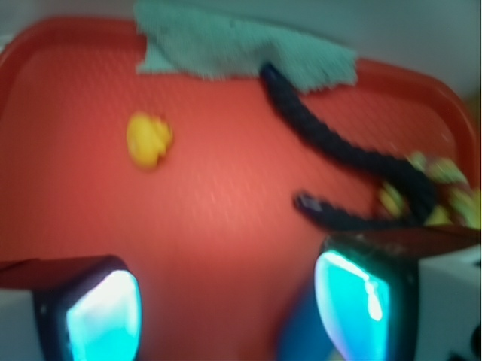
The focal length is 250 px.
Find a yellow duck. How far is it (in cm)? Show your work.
Position in the image: (147, 138)
Edge pixels: (126, 134), (169, 148)
Apparent size = √((169 − 126)² + (148 − 134)²) = 45 px
Actual size ≈ 2.9 cm
Distance = focal length × actual size / apparent size = 250 × 2.9 / 45 = 16.1 cm
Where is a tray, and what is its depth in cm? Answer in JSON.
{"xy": [226, 210], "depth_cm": 17.4}
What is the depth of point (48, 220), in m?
0.17
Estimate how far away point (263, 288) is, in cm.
16.6
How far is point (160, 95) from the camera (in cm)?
18.7
